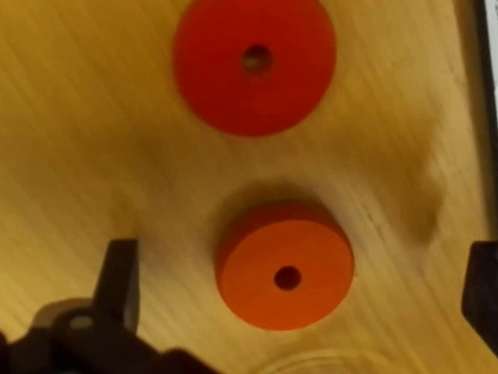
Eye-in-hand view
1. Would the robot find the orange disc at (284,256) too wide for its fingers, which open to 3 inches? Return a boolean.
False
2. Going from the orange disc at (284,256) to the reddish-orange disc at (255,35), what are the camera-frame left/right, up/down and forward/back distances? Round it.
Left by 0 inches; up by 2 inches; back by 1 inch.
